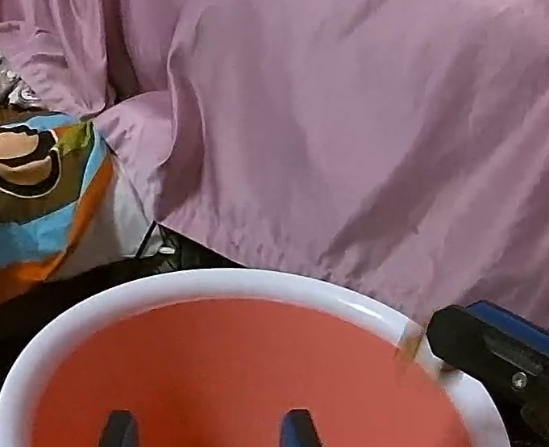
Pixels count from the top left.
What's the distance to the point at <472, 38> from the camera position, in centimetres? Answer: The camera is 42.8 cm from the point at <472, 38>.
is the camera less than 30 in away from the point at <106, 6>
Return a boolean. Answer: False
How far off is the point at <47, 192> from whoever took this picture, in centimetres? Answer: About 62.7 cm.
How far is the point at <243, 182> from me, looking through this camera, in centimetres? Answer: About 61.1 cm.
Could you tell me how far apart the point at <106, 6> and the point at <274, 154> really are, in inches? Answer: Around 29.2 in.
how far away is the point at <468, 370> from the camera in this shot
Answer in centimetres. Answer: 14.4 cm from the camera.
